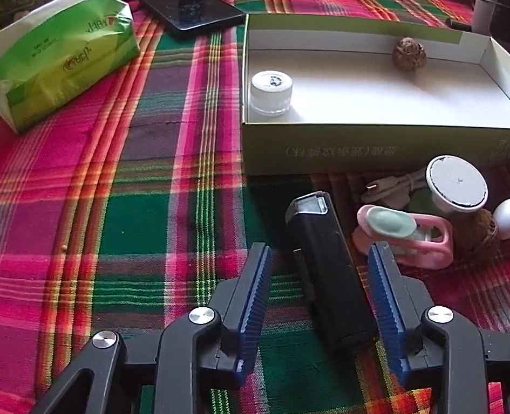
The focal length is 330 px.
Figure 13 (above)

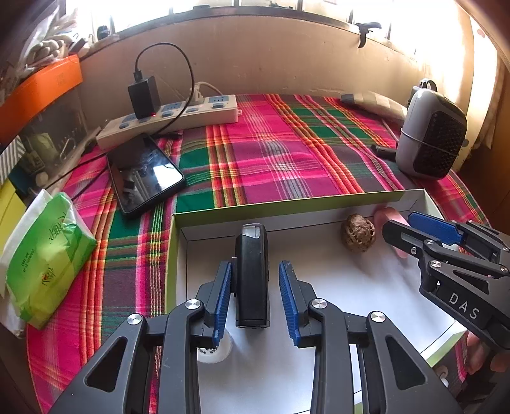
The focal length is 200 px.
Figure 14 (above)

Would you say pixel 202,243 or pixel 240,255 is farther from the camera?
pixel 202,243

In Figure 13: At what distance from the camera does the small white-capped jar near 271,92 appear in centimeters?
19.2

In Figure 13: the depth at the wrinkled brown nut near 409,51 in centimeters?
22.6

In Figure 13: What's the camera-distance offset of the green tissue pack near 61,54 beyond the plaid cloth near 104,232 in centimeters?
4.8

